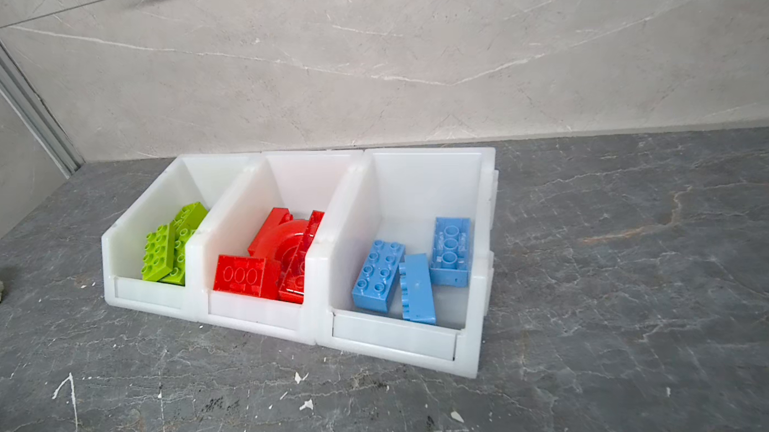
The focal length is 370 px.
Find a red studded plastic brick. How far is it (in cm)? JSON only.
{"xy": [247, 276], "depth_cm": 33.0}
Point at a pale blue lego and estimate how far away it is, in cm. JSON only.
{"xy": [376, 281], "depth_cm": 32.5}
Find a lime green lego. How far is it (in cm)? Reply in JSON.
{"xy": [166, 241], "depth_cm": 39.4}
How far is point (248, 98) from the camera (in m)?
0.570
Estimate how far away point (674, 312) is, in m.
0.275
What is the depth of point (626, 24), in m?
0.386
